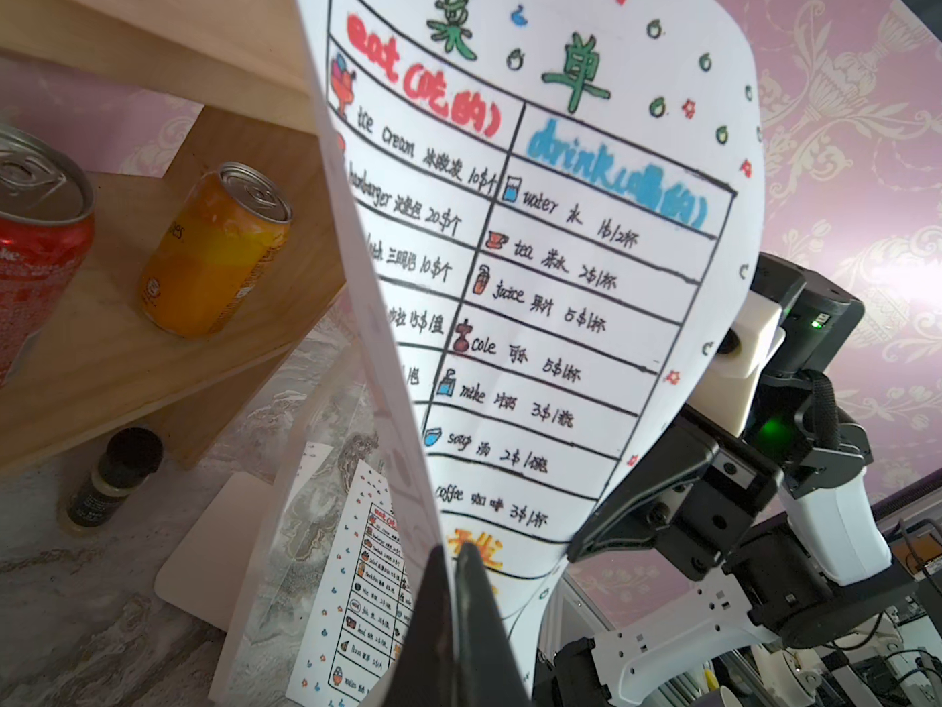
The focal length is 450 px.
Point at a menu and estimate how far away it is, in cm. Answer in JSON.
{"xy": [534, 76], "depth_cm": 12.7}
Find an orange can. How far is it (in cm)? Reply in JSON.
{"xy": [225, 238], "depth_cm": 29.0}
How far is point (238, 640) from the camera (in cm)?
34.7
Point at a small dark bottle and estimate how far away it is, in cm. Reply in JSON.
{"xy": [131, 459], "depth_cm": 36.6}
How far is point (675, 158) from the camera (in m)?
0.134
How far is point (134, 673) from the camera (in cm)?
36.4
